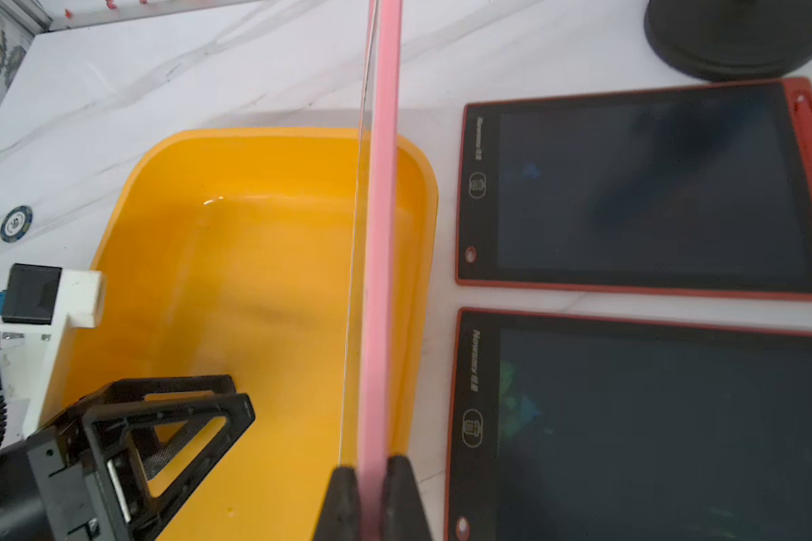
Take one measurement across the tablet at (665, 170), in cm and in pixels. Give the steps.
True size ≈ 14.2 cm
Edges: (660, 292), (669, 89)
Size in the image = √((669 − 660)² + (292 − 89)²) = 203 px
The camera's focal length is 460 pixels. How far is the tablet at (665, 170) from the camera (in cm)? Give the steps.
Depth = focal length × true size ÷ size in the image = 460 × 14.2 ÷ 203 = 32.2 cm
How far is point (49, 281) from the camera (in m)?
0.248
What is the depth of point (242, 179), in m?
0.390
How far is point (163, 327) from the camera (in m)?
0.375
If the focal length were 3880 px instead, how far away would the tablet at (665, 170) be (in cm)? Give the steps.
Depth = focal length × true size ÷ size in the image = 3880 × 14.2 ÷ 203 = 271.4 cm
